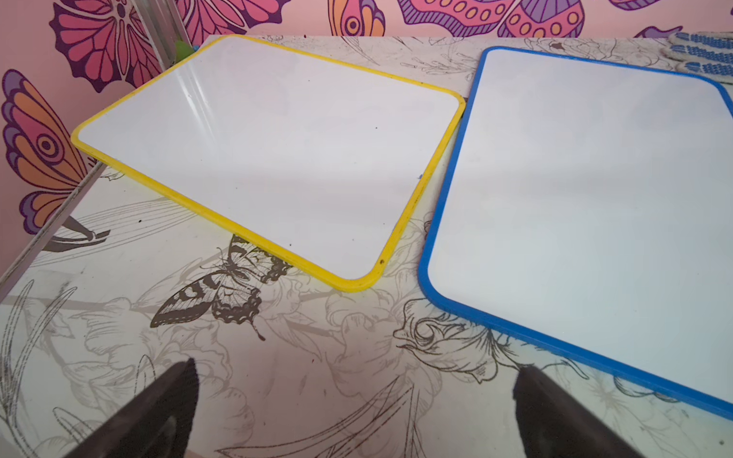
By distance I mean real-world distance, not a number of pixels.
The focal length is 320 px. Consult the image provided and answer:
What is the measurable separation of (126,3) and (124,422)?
45.3 cm

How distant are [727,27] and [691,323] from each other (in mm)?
396

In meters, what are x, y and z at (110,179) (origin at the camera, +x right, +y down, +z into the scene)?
(-0.201, -0.037, 0.245)

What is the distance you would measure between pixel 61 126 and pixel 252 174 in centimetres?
21.2

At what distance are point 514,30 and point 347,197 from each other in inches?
12.56

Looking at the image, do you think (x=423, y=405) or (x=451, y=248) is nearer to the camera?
(x=423, y=405)

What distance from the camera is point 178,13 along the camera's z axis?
38.8 cm

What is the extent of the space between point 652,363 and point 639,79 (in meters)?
0.273

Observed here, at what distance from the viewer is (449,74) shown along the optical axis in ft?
1.069

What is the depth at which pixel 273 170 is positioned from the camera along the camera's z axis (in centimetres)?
24.4

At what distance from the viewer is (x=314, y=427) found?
0.513 feet

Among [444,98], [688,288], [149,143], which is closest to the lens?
[688,288]

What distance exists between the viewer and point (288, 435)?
0.508 ft

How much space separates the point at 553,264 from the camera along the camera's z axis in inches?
7.88

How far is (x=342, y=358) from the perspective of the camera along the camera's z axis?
17.3 cm

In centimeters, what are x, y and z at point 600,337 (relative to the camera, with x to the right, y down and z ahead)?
(12.0, 5.1, 17.6)

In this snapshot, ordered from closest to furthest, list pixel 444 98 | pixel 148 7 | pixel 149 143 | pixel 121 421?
pixel 121 421 → pixel 149 143 → pixel 444 98 → pixel 148 7

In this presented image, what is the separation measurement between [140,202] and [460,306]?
0.753ft

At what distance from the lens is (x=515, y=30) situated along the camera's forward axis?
380mm

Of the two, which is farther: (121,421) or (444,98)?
(444,98)

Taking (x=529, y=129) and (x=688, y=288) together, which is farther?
(x=529, y=129)

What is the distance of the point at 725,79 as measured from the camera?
306mm

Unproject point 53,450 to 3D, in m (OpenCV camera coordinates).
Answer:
(-0.142, 0.094, 0.151)
